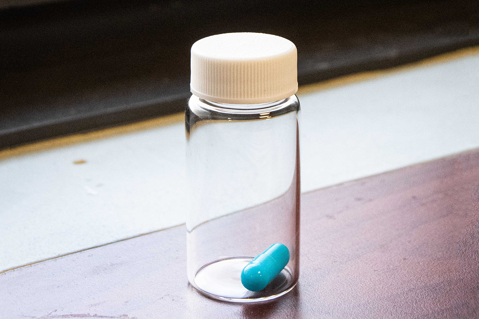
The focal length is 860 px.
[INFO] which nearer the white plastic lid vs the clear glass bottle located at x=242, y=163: The white plastic lid.
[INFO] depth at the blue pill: 21.1cm.
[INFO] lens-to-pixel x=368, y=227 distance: 23.8cm.
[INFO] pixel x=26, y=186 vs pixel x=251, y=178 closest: Pixel x=251, y=178.
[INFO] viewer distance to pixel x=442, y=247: 22.8cm.
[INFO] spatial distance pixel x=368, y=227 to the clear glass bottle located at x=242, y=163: 3.9cm.
